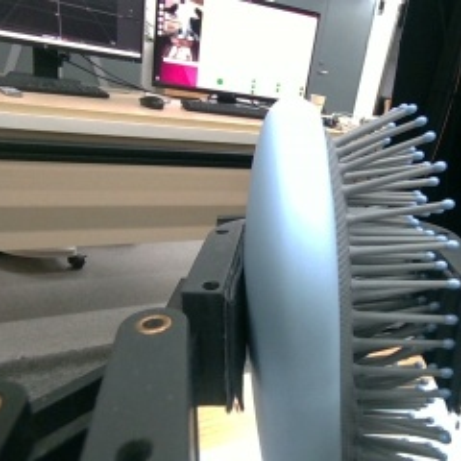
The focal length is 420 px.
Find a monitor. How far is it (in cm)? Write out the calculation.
Location: (235, 45)
Edge pixels: (155, 47), (312, 52)
Span in pixels = √((312 − 155)² + (52 − 47)²) = 157 px
Actual span ≈ 60.2 cm
Depth = focal length × actual span / span in pixels = 420 × 60.2 / 157 = 161.0 cm
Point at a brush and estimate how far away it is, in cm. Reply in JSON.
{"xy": [337, 354], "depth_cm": 7.0}
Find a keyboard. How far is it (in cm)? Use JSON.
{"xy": [31, 83], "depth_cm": 126.5}
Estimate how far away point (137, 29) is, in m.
1.44
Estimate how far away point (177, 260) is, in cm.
195.4
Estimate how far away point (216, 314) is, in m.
0.08
